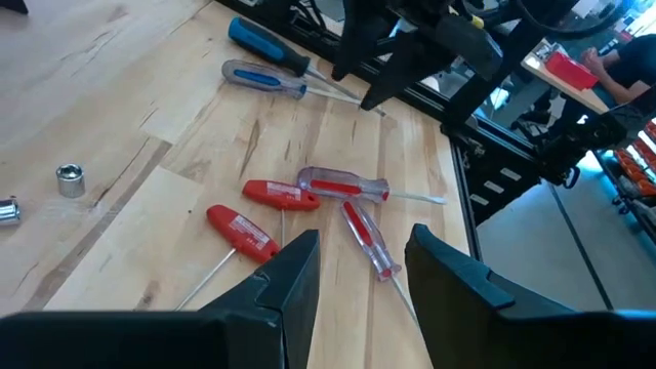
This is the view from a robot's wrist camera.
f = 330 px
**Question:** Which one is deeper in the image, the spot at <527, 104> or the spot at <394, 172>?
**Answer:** spot at <527, 104>

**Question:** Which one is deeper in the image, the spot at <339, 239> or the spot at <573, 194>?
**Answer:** spot at <573, 194>

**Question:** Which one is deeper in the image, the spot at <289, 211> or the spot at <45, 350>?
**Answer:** spot at <289, 211>

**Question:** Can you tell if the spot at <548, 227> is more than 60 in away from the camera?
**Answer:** yes

